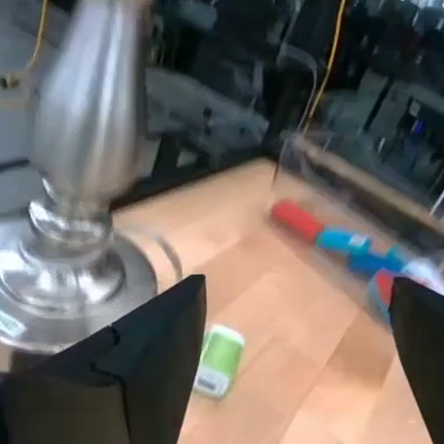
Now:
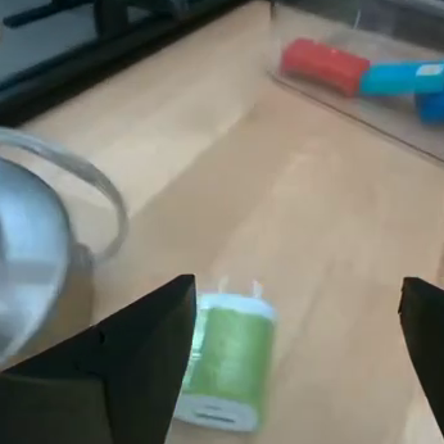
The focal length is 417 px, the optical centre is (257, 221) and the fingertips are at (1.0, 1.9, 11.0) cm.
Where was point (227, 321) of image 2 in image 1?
[222, 339]
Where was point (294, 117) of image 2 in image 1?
[271, 249]
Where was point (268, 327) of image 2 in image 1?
[240, 349]
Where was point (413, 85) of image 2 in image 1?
[347, 247]
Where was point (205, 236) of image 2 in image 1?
[211, 302]
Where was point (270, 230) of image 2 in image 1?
[246, 308]
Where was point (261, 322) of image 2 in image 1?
[236, 345]
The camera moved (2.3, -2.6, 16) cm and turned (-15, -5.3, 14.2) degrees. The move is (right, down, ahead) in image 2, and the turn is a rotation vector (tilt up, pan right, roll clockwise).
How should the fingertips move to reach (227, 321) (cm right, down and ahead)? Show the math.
Match in image 1: (222, 339)
Lens distortion: small
Without the rotation = (222, 339) rotated by (15, 5.3, -14.2) degrees = (277, 228)
Disparity in y = 228 − 321 = -93 px
Pixels from centre = 228 − 221 = 7 px
Depth = (focal length × move down − pixels from centre × move ahead) / disparity = (417 × (-2.6) − 7 × 16) / (-93) = (-1084.2 − 112) / (-93) = -1196.2 / (-93) = 12.9 cm
Right of the camera = (x − centre x) × depth / focal length = (227 − 257) × 12.9 / 417 = -0.9 cm
Down from the camera = (y − centre y) × depth / focal length = (321 − 221) × 12.9 / 417 = 3.1 cm
From the fingertips = (right, down, depth) − fingertips = (-0.9, 3.1, 12.9) − (1.0, 1.9, 11.0) = (-1.9, 1.2, 1.9) cm
Is that point where the fingertips would close? maybe
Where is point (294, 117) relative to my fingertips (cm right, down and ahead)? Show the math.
Match in image 1: (271, 249)
Lens distortion: small, but the parallax is too slight for a reliable depth
Depth by eye ≈ 28.2 cm
Right of the camera = (x − centre x) × depth / focal length = (294 − 257) × 28.2 / 417 = 2.5 cm
Down from the camera = (y − centre y) × depth / focal length = (117 − 221) × 28.2 / 417 = -7.0 cm
From the fingertips = (right, down, depth) − fingertips = (2.5, -7.0, 28.2) − (1.0, 1.9, 11.0) = (1.5, -8.9, 17.2) cm
Is that point where the fingertips would close? no
